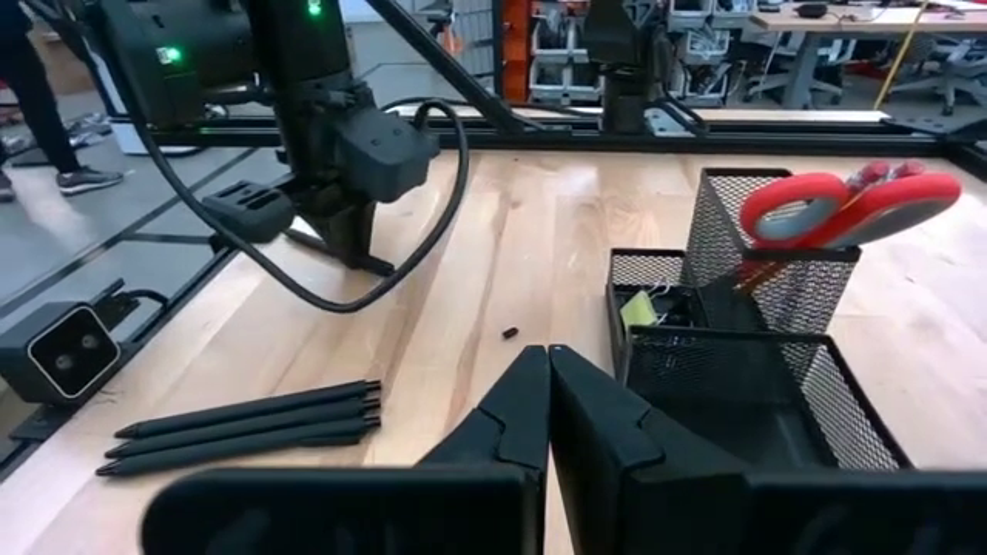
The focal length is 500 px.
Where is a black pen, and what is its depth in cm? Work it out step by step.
Pixel: (344, 432)
Endpoints: (101, 467), (368, 429)
Apparent size = sqrt((368 - 101)^2 + (467 - 429)^2) = 270 px
Real size: about 13.6 cm
Distance from the camera = focal length * real size / apparent size = 500 * 13.6 / 270 = 25.2 cm
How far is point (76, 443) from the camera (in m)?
0.271
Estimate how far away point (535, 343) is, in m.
0.329
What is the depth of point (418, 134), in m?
0.331
